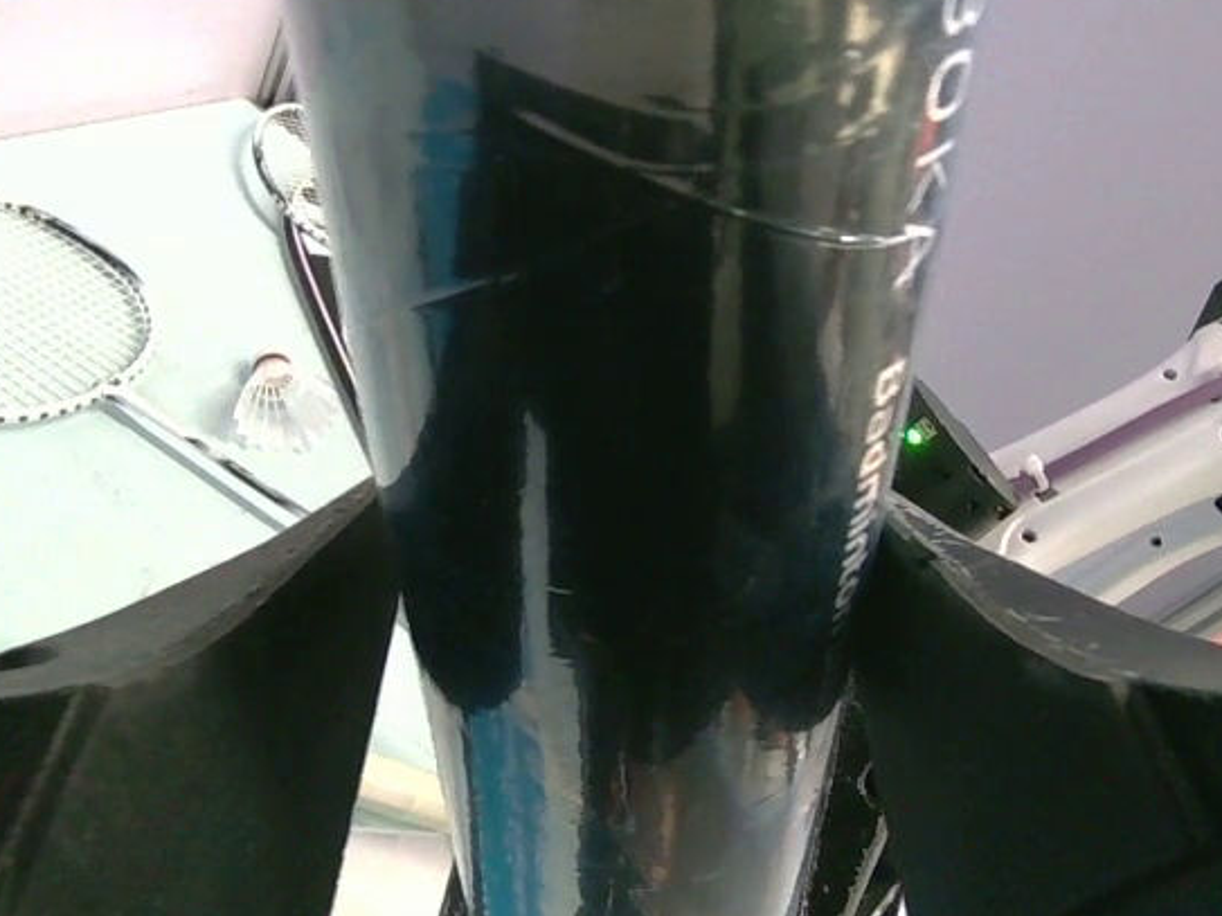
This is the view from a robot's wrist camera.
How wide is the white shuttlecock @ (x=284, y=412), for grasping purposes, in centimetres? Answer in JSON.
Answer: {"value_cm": 6.0}
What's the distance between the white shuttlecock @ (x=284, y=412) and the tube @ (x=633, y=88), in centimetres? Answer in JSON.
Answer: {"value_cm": 59.9}
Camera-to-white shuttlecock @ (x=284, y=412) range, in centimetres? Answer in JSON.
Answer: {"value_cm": 60.8}
